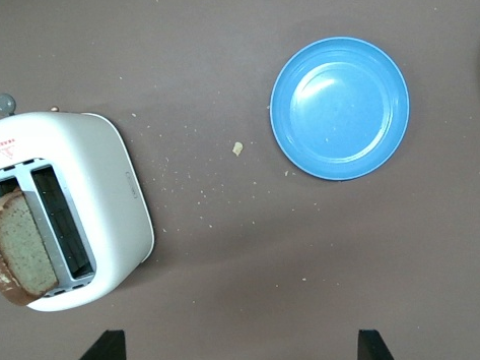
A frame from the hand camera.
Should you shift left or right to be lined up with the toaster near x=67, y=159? It's left for the toaster near x=67, y=159.
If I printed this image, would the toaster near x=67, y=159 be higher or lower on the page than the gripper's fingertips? The toaster near x=67, y=159 is higher in the image.
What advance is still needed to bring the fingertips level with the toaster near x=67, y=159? 26.0 centimetres ahead.
